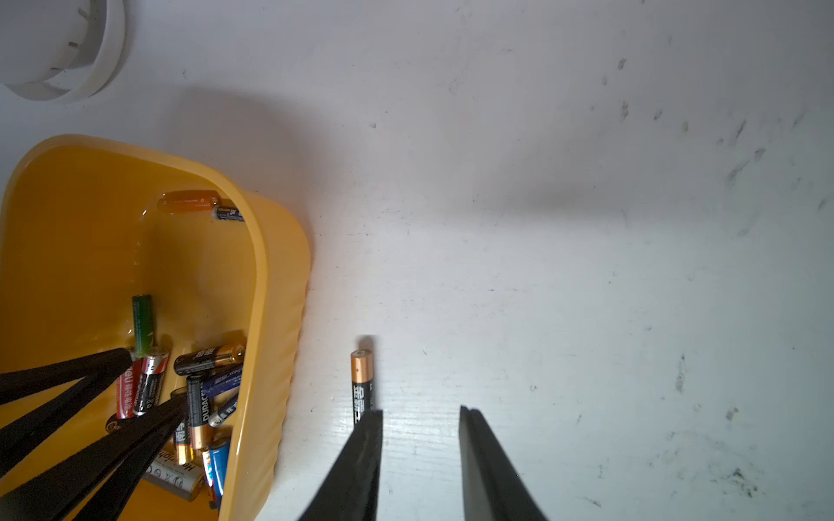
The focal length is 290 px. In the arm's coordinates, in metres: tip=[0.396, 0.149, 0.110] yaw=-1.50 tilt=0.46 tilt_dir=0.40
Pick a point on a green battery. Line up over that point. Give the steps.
Green battery: pixel (143, 305)
Going straight down, the gripper lands at: (440, 338)
Offset right in the image ≈ -0.219 m
Offset up in the image ≈ 0.013 m
Image right, in the arm's axes = (cos(yaw), sin(yaw)) = (cos(-1.50), sin(-1.50)) = (0.071, -0.997)
Image up, in the arm's axes = (-sin(yaw), cos(yaw)) = (0.997, 0.071)
Move = offset right * image right + offset up * image up = -0.219 * (0.071, -0.997) + 0.013 * (0.997, 0.071) = (-0.003, 0.219) m
New position = tip + move = (0.396, 0.149) + (-0.003, 0.219) = (0.393, 0.368) m
Length of the move = sqrt((-0.003)^2 + 0.219^2) = 0.219 m
Lined up before the move (within 0.02 m)? 0.219 >= 0.02, so no
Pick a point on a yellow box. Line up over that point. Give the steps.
Yellow box: pixel (94, 248)
Going straight down, the gripper lands at: (440, 338)
Offset right in the image ≈ -0.234 m
Offset up in the image ≈ 0.053 m
Image right, in the arm's axes = (cos(yaw), sin(yaw)) = (cos(-1.50), sin(-1.50)) = (0.071, -0.997)
Image up, in the arm's axes = (-sin(yaw), cos(yaw)) = (0.997, 0.071)
Move = offset right * image right + offset up * image up = -0.234 * (0.071, -0.997) + 0.053 * (0.997, 0.071) = (0.036, 0.237) m
New position = tip + move = (0.396, 0.149) + (0.036, 0.237) = (0.432, 0.386) m
Length of the move = sqrt(0.036^2 + 0.237^2) = 0.240 m
Lined up before the move (within 0.02 m)? 0.240 >= 0.02, so no
